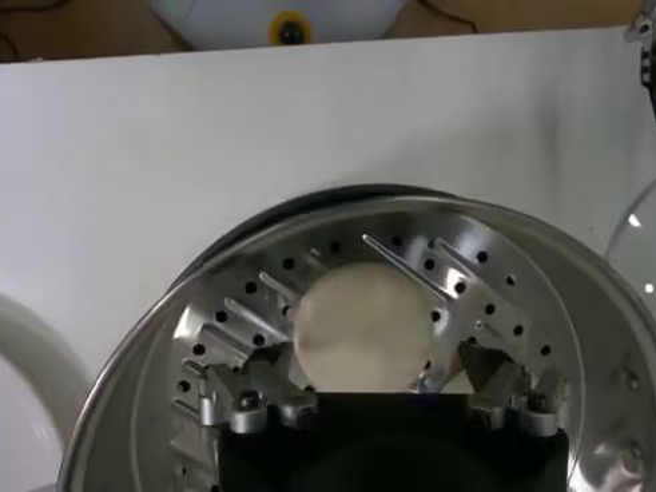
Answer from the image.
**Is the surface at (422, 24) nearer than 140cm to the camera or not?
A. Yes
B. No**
A.

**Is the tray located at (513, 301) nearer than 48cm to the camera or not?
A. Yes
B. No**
A.

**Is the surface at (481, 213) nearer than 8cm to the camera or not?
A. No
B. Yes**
A.

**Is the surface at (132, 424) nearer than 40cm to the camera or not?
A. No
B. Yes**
B.

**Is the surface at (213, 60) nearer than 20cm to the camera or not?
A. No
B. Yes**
A.

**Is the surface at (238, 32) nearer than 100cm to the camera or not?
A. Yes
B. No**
A.

